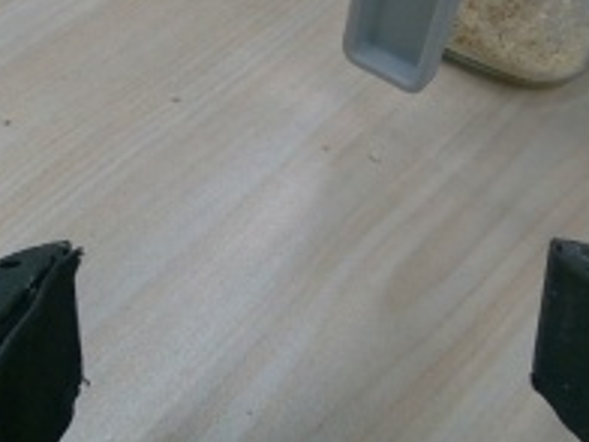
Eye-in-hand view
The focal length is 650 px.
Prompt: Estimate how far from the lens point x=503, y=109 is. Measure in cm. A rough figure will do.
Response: 18 cm

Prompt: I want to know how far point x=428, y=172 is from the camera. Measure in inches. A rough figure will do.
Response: 7 in

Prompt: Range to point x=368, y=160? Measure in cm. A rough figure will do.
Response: 17 cm

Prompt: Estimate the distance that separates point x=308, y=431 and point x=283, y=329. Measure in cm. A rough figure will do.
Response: 2 cm

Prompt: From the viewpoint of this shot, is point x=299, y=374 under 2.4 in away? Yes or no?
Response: No

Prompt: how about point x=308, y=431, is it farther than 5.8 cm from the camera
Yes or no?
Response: Yes

